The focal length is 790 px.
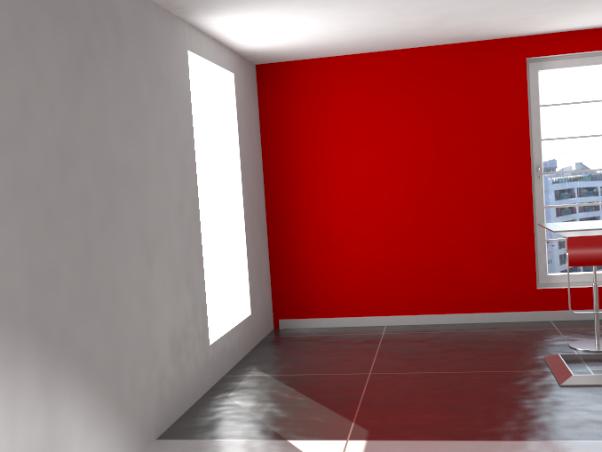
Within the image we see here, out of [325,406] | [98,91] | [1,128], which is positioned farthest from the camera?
[325,406]

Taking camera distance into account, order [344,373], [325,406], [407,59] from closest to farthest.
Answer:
[325,406]
[344,373]
[407,59]

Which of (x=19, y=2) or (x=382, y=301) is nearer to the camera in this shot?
(x=19, y=2)

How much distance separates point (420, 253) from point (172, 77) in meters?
3.32

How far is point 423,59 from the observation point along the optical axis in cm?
741

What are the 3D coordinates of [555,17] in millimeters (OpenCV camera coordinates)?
(2038, -1675, 6488)

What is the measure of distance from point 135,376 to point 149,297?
493 millimetres

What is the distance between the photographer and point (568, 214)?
292 inches

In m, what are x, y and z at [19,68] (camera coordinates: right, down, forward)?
(-1.16, -0.65, 3.21)

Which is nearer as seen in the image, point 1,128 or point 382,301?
point 1,128

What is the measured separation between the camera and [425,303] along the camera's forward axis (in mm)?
7545

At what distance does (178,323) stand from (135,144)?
122 cm

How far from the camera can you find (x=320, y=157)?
25.0 feet

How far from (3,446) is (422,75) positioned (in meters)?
5.52

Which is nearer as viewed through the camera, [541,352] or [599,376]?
[599,376]

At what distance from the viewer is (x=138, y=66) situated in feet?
14.9

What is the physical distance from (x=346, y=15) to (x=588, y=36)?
2621 millimetres

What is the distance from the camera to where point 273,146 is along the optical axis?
25.2 feet

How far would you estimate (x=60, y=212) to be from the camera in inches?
137

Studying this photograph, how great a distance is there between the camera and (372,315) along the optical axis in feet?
25.1

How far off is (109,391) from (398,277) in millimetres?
4158

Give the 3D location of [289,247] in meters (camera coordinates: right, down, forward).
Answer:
(-0.12, 0.21, 7.73)

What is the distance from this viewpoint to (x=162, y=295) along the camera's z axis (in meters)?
4.71
